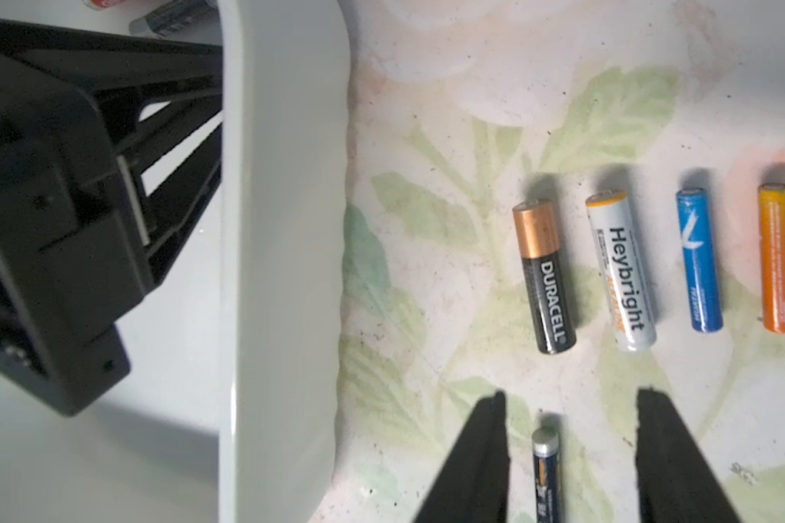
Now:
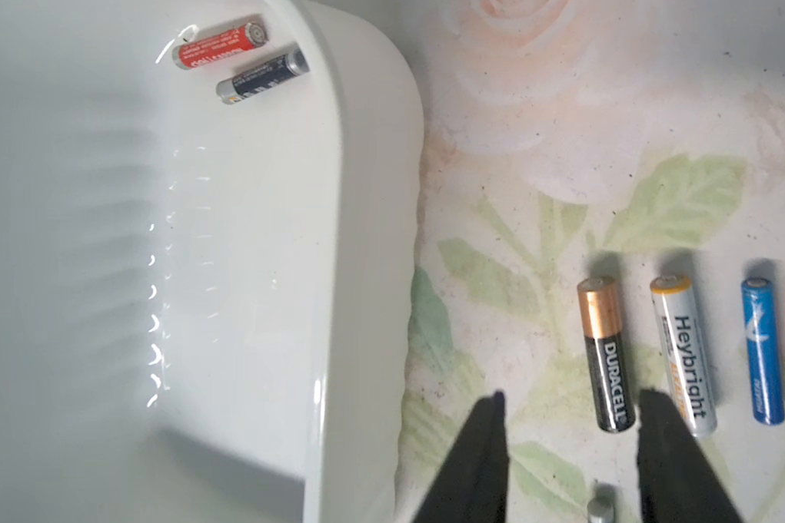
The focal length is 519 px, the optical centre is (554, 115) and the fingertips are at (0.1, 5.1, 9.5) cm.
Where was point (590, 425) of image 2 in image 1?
[532, 353]
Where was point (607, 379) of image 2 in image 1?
[544, 299]
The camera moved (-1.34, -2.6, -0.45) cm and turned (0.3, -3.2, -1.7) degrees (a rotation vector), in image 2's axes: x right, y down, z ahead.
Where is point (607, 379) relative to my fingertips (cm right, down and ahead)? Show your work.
In image 1: (544, 299)
Lens distortion: small, but non-square pixels can throw off triangulation
Estimated depth ≈ 17.8 cm
Right of the camera ≈ 1.8 cm
Down from the camera ≈ 8.4 cm
Offset = (right, down, depth) - fingertips = (1.8, 8.4, 17.8) - (0.1, 5.1, 9.5) = (1.7, 3.3, 8.3) cm
Would the fingertips close on that exact spot? no
